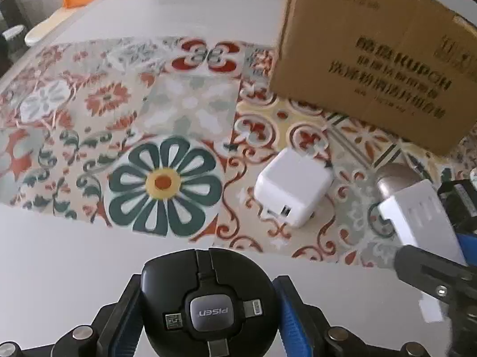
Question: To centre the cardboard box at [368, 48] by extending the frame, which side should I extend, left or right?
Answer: right

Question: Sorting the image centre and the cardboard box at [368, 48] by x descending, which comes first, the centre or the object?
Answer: the object

